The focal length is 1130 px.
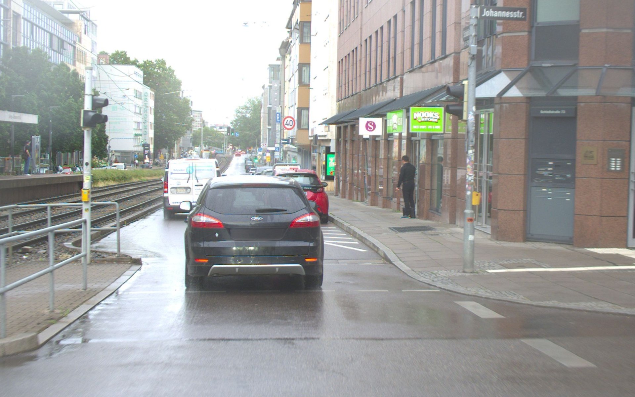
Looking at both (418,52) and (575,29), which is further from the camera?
(418,52)

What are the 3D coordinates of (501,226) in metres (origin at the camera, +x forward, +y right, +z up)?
(22.26, 3.65, -0.63)

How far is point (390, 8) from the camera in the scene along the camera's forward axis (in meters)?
40.5

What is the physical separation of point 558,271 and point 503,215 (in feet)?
17.6

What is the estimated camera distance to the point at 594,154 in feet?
65.9

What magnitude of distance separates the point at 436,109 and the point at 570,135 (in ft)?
22.3

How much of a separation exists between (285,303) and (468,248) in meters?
7.07

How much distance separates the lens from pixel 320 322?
37.6 feet

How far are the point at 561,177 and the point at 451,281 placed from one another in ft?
19.3

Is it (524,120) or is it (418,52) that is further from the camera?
(418,52)

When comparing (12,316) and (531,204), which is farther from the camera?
(531,204)

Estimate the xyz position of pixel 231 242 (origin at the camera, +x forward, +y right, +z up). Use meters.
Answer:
(13.67, -1.02, -0.57)

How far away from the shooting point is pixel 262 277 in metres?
14.5

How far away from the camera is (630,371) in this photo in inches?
345

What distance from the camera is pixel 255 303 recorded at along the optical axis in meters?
13.3

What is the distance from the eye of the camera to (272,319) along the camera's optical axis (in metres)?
11.7

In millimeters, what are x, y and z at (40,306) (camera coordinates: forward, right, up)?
(12525, -3038, -1234)

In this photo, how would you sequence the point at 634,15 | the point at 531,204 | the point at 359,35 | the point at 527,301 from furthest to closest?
the point at 359,35 → the point at 531,204 → the point at 634,15 → the point at 527,301

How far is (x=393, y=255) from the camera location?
2011 cm

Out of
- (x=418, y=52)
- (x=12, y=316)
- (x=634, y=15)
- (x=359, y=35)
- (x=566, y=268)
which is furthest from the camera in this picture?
(x=359, y=35)

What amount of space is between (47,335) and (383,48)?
1317 inches

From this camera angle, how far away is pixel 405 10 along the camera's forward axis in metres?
36.4

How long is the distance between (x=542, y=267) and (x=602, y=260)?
4.38ft
